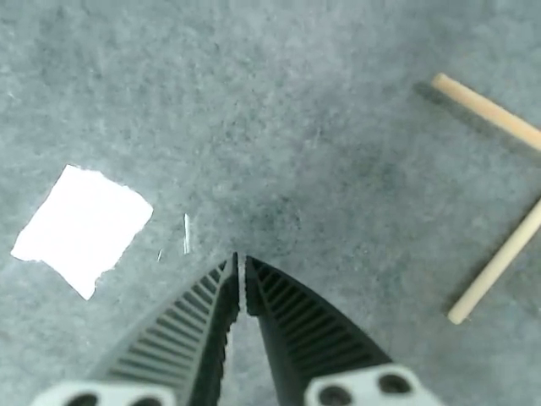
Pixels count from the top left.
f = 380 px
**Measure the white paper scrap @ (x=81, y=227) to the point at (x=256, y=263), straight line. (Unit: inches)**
~2.6 in.

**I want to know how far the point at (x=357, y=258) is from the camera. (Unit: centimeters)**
~15.0 cm.

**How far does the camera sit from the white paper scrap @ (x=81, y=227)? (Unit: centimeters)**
~13.7 cm.

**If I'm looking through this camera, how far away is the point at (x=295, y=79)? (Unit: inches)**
~5.3 in.

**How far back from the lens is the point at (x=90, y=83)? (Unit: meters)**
~0.127 m.

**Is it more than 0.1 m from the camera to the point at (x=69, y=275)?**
Yes.

